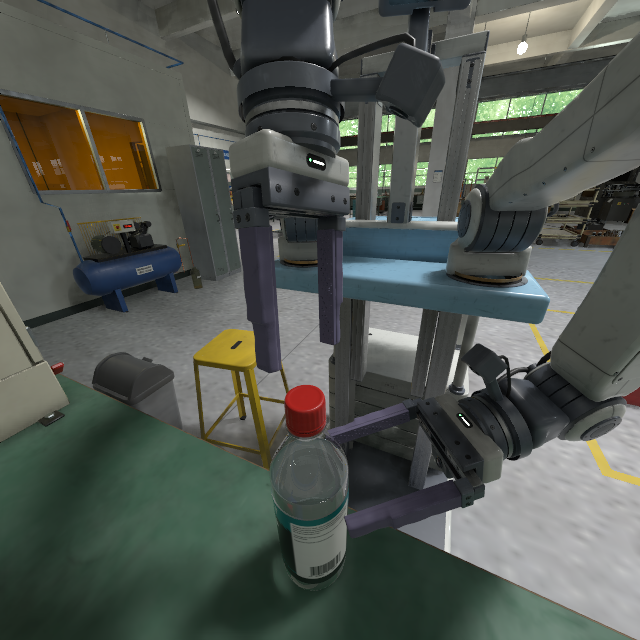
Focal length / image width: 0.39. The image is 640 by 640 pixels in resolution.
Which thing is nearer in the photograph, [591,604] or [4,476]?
[4,476]

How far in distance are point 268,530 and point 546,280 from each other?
4850 millimetres

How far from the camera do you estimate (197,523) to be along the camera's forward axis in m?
0.361

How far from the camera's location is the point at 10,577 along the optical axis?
0.315 meters

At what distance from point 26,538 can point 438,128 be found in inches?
384.71

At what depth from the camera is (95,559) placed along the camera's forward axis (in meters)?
0.328

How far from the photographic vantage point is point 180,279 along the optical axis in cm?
432.6

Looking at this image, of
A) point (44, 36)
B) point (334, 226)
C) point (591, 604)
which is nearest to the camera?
point (334, 226)

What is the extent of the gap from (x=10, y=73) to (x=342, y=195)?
4.195 m

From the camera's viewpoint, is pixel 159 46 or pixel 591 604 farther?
pixel 159 46

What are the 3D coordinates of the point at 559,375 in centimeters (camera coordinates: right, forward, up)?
(24.0, 27.0, -5.6)

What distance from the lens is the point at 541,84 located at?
22.632ft

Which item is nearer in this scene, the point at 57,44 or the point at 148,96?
the point at 57,44

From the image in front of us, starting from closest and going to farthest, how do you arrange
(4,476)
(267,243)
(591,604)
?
1. (267,243)
2. (4,476)
3. (591,604)

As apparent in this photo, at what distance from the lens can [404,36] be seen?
13.4 cm

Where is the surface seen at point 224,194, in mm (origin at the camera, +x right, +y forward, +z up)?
(-1433, 4036, 1884)

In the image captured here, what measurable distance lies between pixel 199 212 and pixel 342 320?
3729 millimetres

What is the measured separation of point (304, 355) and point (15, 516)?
6.236ft

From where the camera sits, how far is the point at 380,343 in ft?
3.967

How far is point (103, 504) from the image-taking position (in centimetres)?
38.6

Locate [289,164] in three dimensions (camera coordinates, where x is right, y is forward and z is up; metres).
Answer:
(-0.018, 0.160, 0.092)

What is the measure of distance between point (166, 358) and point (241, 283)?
199.6 centimetres

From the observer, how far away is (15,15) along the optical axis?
2413mm
